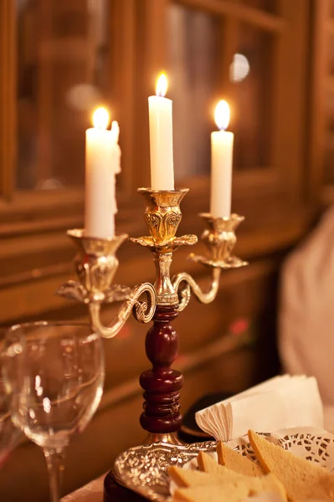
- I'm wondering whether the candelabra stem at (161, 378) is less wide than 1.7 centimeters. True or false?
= false
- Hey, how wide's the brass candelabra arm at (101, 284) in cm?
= 6.2
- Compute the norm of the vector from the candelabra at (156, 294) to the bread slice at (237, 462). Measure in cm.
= 16.2
